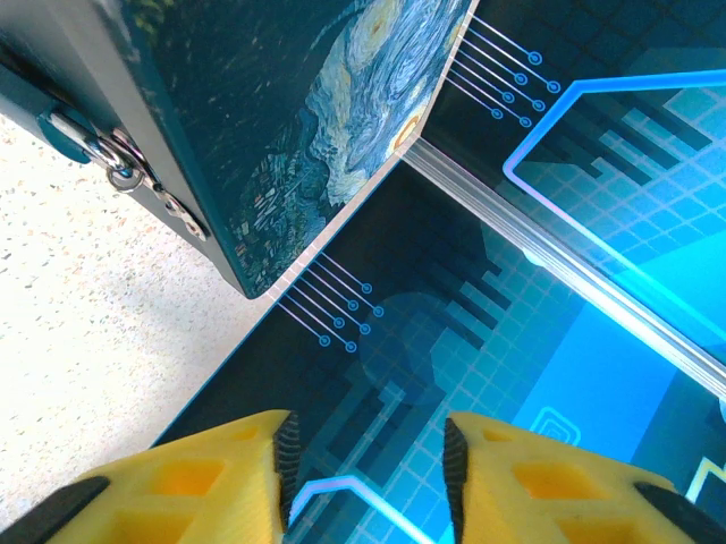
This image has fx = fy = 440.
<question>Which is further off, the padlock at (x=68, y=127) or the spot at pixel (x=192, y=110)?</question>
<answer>padlock at (x=68, y=127)</answer>
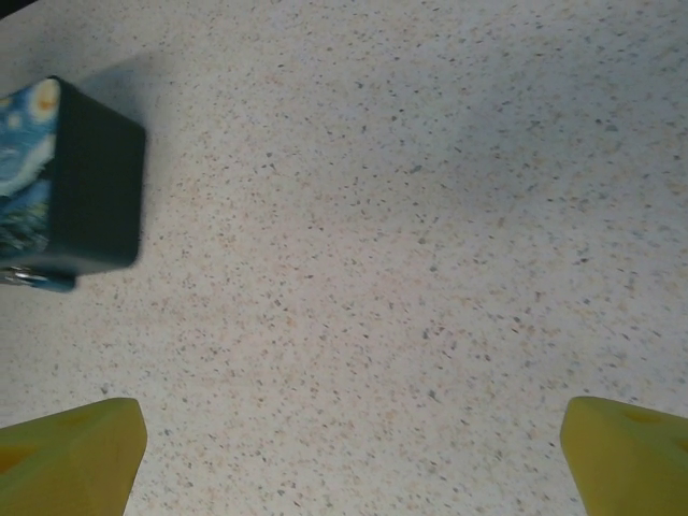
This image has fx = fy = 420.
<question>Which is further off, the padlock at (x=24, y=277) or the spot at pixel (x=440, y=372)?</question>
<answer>padlock at (x=24, y=277)</answer>
